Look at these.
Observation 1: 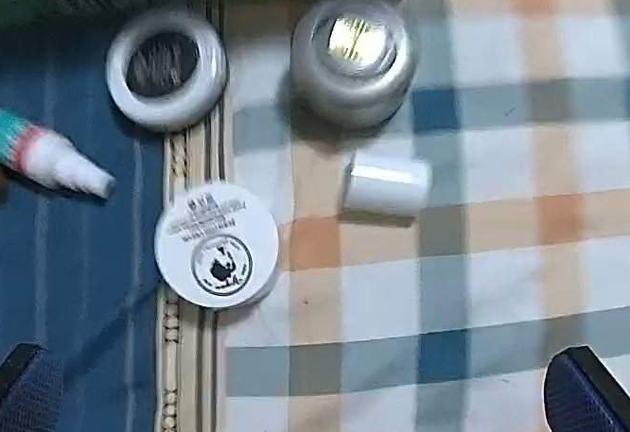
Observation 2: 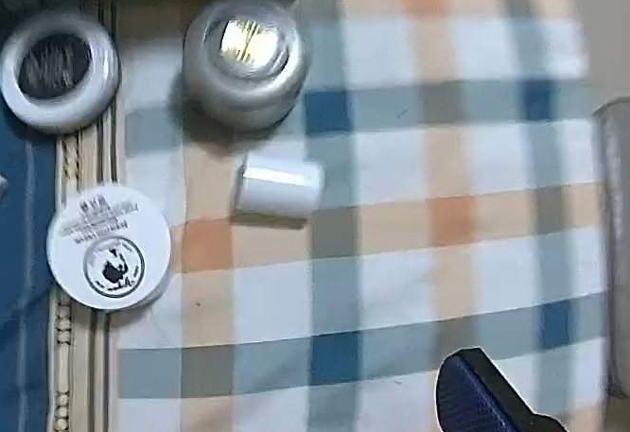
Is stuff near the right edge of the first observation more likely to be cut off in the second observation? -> No
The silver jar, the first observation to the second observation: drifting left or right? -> Left
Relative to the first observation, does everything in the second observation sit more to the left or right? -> Left
